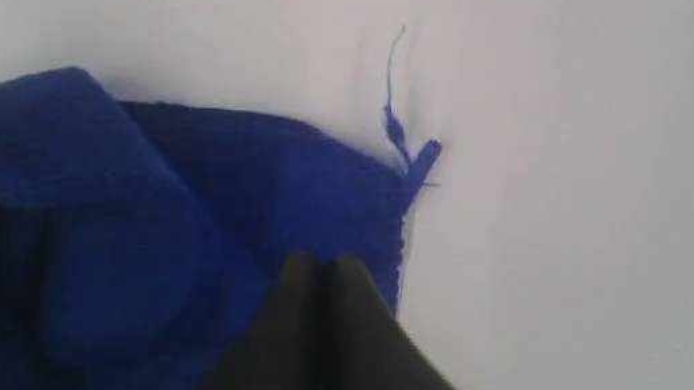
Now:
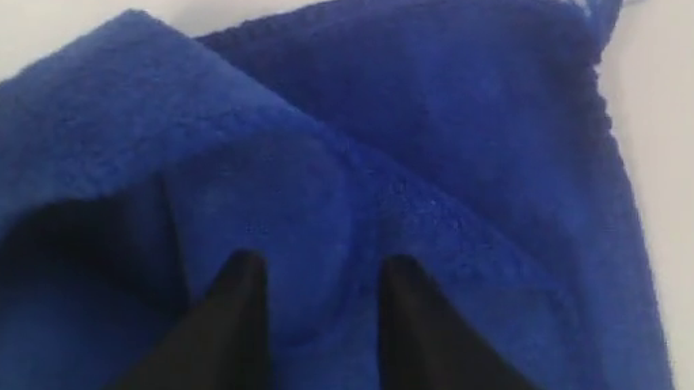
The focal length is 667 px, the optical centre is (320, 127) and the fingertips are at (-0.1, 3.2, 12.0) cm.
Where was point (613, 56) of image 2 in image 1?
[412, 214]
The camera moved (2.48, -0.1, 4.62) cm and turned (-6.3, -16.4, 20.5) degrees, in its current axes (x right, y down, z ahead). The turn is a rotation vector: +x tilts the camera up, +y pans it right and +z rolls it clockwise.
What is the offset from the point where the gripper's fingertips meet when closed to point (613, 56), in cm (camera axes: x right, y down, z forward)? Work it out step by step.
Same point in image 1: (412, 214)
Lens distortion: small, but the parallax is too slight for a reliable depth
Estimated depth ≈ 14.6 cm
Right of the camera = (x - centre x) * depth / focal length = (613 - 320) * 14.6 / 667 = 6.4 cm
Down from the camera = (y - centre y) * depth / focal length = (56 - 127) * 14.6 / 667 = -1.6 cm
Offset = (right, down, depth) - fingertips = (6.4, -1.6, 14.6) - (-0.1, 3.2, 12.0) = (6.5, -4.8, 2.6) cm
Between the fingers? no
